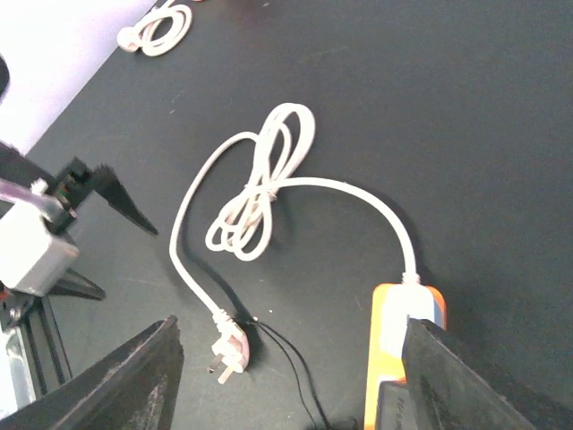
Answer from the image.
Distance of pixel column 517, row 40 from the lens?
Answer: 31.2 cm
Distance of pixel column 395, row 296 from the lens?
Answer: 21.6 cm
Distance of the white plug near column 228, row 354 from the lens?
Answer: 31.2 cm
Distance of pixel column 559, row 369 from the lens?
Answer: 22.4 cm
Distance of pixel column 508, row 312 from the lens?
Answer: 24.7 cm
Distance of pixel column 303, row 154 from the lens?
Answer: 37.0 cm
